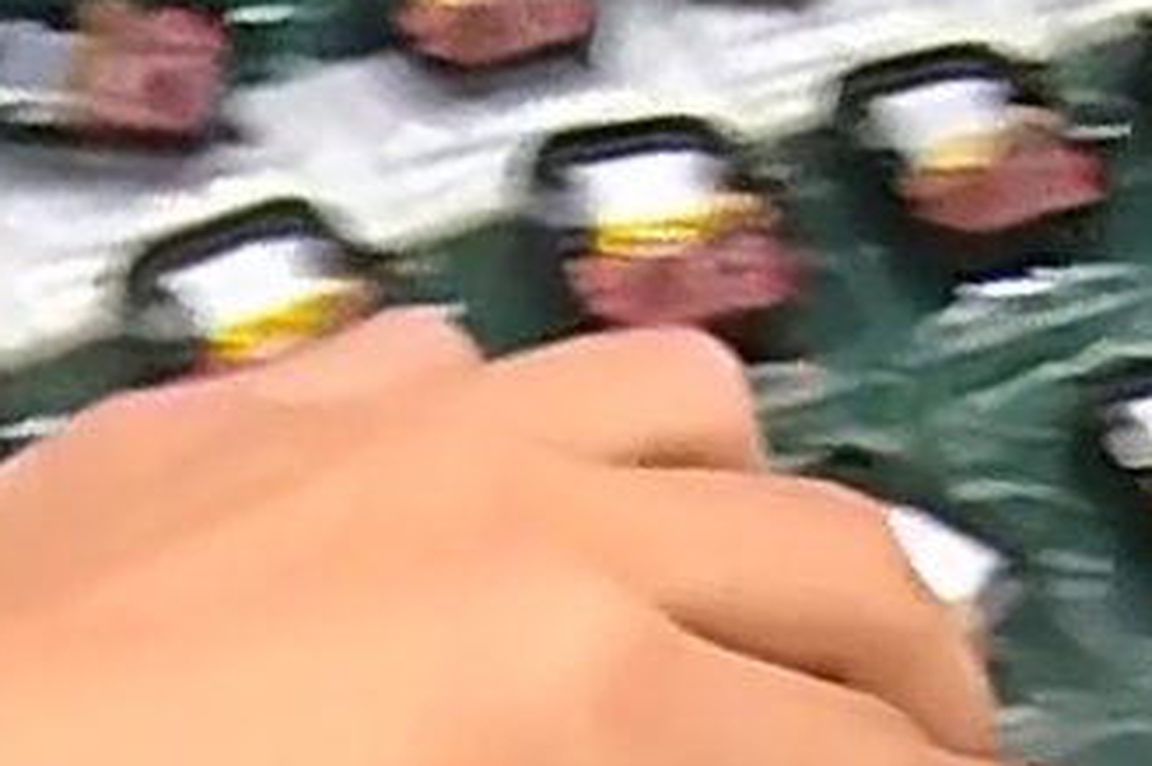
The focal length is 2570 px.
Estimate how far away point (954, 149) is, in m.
0.409
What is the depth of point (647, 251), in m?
0.390
